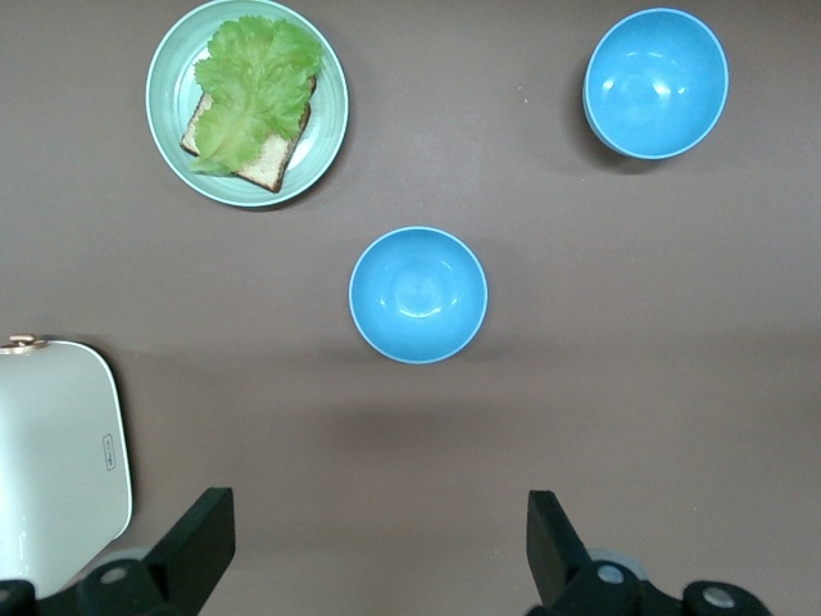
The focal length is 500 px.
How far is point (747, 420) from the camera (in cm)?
56.0
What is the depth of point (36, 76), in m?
0.52
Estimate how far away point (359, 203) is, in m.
0.53
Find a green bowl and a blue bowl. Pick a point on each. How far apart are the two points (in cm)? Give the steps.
Green bowl: pixel (172, 90), depth ≈ 51.2 cm
Blue bowl: pixel (657, 80), depth ≈ 50.7 cm
Gap across the image ≈ 50.1 cm
Depth gap = 51.2 − 50.7 = 0.5 cm
Straight-line distance = √(gap across the image² + depth gap²) = √(50.1² + 0.5²) = 50.1 cm
